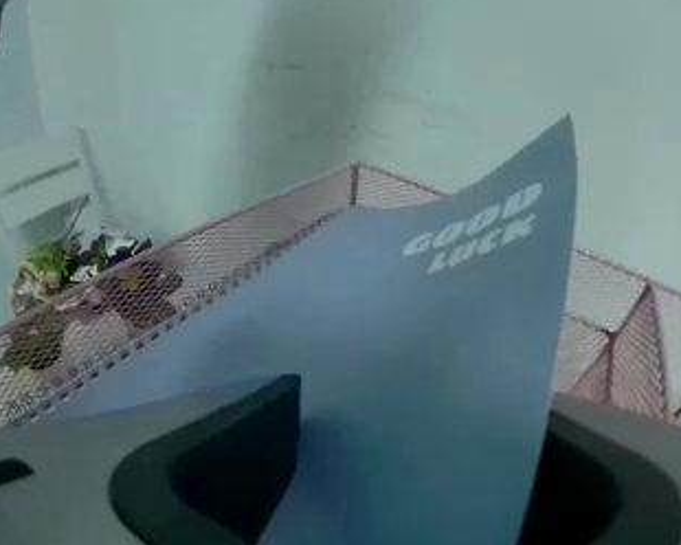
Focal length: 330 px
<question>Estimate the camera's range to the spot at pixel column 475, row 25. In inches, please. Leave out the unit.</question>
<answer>11.6</answer>
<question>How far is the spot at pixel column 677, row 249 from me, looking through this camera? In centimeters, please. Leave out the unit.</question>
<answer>29.1</answer>
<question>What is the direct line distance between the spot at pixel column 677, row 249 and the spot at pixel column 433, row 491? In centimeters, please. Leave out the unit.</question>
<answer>45.4</answer>
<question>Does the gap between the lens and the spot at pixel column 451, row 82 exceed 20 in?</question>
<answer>No</answer>
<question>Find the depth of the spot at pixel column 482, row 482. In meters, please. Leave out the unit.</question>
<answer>0.066</answer>
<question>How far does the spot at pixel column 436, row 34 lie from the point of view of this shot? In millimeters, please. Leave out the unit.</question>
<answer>322</answer>
